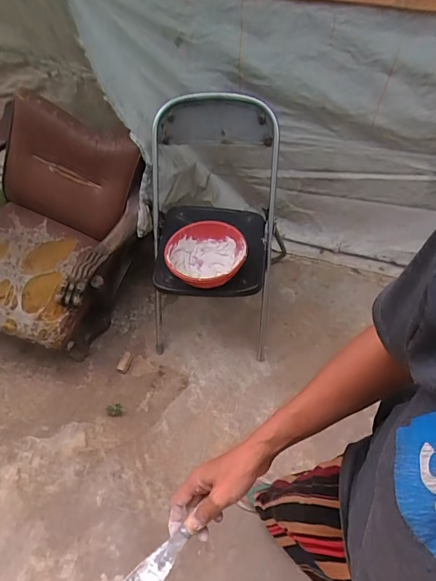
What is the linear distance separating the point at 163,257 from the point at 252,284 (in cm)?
28.3

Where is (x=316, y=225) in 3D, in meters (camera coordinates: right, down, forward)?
(0.407, -0.268, 1.664)

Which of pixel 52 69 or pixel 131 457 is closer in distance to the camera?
pixel 131 457

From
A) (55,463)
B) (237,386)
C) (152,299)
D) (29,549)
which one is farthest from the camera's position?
(152,299)

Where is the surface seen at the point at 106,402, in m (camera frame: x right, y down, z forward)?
(-0.375, 0.379, 1.356)

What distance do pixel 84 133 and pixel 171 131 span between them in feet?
0.88

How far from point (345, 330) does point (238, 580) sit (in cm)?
89.1

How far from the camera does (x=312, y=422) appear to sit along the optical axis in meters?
0.43

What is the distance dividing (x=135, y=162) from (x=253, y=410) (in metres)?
0.88

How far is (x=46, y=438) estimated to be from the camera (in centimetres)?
126.1

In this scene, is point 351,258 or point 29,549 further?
point 351,258

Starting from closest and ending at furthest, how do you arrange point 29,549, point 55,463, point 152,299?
point 29,549, point 55,463, point 152,299

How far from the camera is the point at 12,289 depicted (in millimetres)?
1232

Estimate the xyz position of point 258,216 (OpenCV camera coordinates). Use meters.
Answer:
(0.137, -0.251, 1.361)

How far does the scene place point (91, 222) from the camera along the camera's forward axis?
1397mm

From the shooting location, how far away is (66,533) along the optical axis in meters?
1.12

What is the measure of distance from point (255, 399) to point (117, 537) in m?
0.56

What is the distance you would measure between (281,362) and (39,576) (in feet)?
3.11

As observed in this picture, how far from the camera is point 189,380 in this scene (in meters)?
1.40

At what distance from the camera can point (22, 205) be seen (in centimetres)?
139.6

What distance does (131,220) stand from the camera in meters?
1.31

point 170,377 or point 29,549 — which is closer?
point 29,549

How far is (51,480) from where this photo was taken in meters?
1.20
